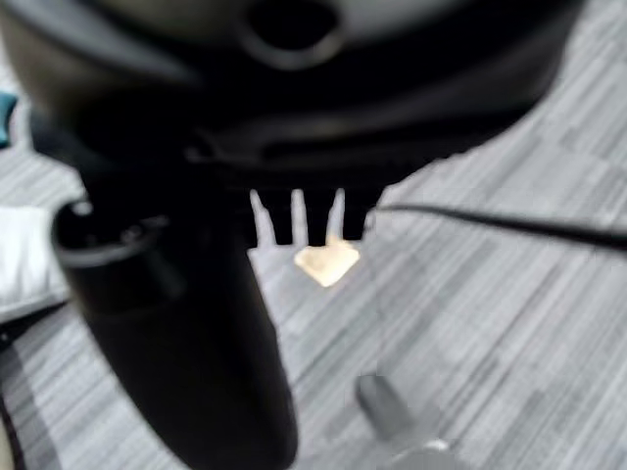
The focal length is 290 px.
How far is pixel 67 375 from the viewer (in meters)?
0.663

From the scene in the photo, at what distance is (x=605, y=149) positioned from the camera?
2.211ft

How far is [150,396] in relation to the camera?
0.265ft

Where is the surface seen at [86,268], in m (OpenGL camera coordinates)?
(-0.046, -0.005, -0.061)

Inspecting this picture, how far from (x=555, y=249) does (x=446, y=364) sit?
33.3 centimetres

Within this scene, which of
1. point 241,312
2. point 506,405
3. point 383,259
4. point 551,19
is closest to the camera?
point 551,19

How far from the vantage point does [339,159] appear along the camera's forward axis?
2.43 inches

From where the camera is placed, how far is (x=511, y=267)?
0.602m

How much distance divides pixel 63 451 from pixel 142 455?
0.184 m

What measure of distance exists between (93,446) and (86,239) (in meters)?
0.757

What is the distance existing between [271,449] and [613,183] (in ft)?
2.873

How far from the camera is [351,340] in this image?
593 mm

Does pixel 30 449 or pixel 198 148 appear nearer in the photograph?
pixel 198 148

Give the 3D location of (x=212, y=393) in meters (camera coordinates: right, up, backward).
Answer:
(-0.028, -0.042, -0.084)

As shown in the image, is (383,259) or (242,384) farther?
(383,259)

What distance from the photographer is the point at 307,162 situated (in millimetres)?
63

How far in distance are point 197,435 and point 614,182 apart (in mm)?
901

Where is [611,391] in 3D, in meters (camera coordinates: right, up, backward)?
(0.492, -0.240, -0.475)

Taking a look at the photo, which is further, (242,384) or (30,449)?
(30,449)

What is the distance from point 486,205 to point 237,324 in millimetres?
728

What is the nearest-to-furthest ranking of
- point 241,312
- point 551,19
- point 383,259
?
point 551,19 < point 241,312 < point 383,259

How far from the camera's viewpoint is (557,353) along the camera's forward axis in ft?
1.696

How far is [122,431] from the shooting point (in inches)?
23.07
